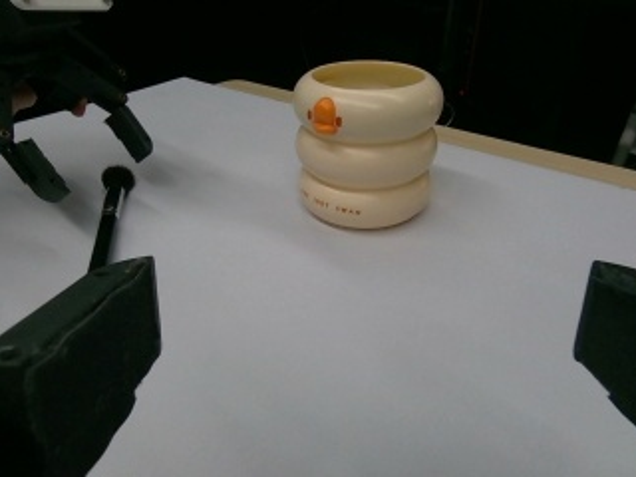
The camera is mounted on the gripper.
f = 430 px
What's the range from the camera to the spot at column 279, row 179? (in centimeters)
38.3
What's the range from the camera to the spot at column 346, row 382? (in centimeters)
20.8
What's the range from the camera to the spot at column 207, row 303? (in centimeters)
25.8
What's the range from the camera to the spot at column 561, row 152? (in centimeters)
136.4
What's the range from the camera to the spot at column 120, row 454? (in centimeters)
18.4
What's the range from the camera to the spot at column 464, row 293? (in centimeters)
25.6
